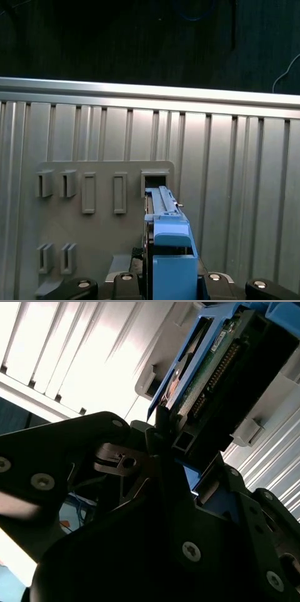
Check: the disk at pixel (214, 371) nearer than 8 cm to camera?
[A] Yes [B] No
B

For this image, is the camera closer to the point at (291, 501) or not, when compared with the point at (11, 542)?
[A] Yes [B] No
B

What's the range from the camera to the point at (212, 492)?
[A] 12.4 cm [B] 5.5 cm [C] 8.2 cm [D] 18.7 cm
A

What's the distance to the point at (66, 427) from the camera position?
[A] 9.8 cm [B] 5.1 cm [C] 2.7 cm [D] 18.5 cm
A

